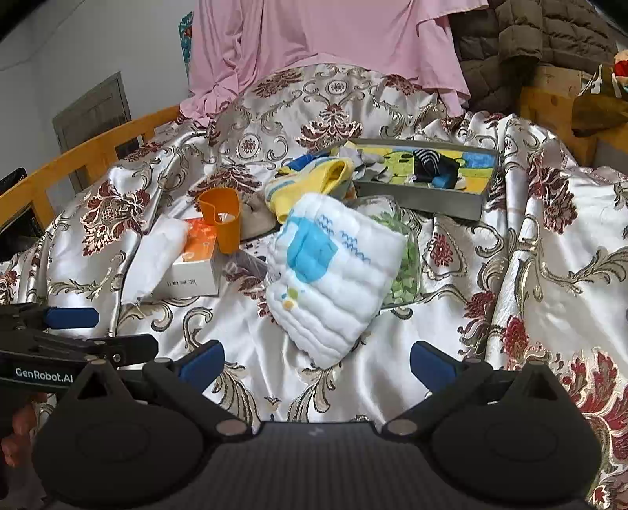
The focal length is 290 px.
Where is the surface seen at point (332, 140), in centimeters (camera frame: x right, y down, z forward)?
(3.7, -31.5, 64.2)

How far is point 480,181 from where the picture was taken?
0.40 m

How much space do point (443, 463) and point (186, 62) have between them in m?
1.60

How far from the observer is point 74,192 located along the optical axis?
1.45 meters

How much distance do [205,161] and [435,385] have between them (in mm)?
678

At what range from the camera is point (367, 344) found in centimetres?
22.4

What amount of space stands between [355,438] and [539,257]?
24.6cm

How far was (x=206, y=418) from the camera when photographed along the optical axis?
0.191 feet

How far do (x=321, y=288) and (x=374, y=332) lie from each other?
6.4 cm

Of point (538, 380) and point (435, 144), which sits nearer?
point (538, 380)

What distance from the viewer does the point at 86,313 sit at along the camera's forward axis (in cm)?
20.0

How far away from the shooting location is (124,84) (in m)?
1.12

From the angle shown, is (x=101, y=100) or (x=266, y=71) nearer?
(x=266, y=71)

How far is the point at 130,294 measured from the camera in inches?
9.76

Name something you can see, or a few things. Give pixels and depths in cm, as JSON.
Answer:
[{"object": "satin bedspread", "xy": [550, 243], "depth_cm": 23.0}, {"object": "quilted white cloth", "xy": [334, 275], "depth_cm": 20.0}, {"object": "grey tray", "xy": [444, 204], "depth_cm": 32.9}]

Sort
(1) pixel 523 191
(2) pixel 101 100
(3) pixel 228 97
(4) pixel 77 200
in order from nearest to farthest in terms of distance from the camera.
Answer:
1. (1) pixel 523 191
2. (4) pixel 77 200
3. (3) pixel 228 97
4. (2) pixel 101 100

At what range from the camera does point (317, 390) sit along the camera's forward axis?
0.675 ft

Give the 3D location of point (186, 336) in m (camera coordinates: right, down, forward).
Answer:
(-0.124, 0.059, 0.255)
